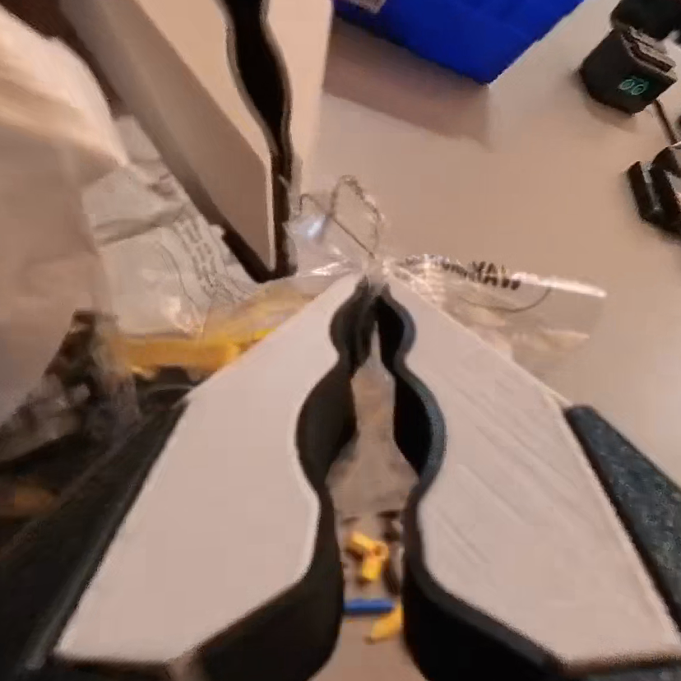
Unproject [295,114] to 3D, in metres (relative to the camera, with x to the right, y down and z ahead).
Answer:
(-0.009, -0.048, 0.144)

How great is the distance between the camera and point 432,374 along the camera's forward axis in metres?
0.103

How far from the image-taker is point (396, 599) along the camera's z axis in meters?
0.268

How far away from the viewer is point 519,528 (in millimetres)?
76

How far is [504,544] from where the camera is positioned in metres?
0.074

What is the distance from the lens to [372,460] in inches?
11.70

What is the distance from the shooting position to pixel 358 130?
1.347 feet

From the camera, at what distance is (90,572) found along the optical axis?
74mm

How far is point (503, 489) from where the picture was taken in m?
0.081

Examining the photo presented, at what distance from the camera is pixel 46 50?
110 mm
